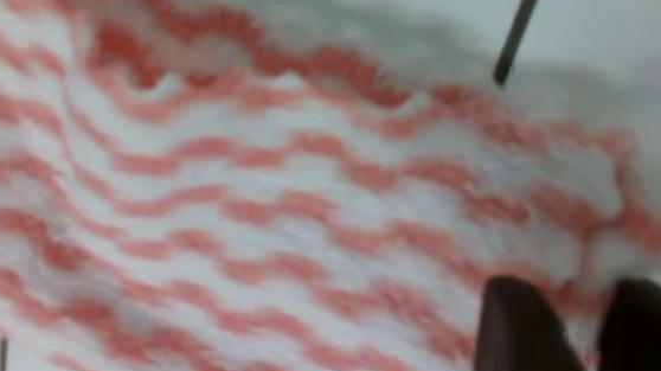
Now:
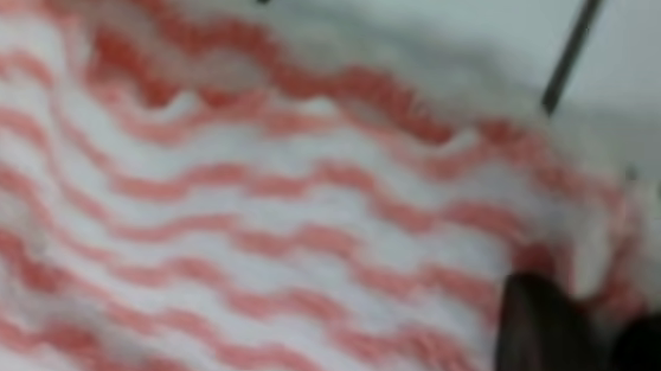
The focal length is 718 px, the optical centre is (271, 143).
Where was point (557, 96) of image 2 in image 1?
[510, 63]
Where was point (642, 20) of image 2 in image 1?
out of view
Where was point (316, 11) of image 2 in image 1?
out of view
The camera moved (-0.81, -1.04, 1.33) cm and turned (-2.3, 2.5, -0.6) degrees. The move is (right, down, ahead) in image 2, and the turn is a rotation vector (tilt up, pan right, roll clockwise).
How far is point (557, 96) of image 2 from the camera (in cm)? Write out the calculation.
Same point in image 1: (510, 63)
Lens distortion: small
Without the rotation = (510, 63) rotated by (2.3, -2.5, 0.6) degrees = (478, 37)
Shift in x = 478 - 557 = -79 px
Pixels from centre = 478 - 271 = 207 px
Depth = (focal length × move right - pixels from centre × move ahead) / shift = (718 × (-0.81) - 207 × 1.33) / (-79) = (-581.58 - 275.31) / (-79) = -856.89 / (-79) = 10.8 cm
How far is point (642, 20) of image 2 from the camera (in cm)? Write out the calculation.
Same point in image 1: out of view, so can't triangulate
Depth by eye ≈ 10.6 cm
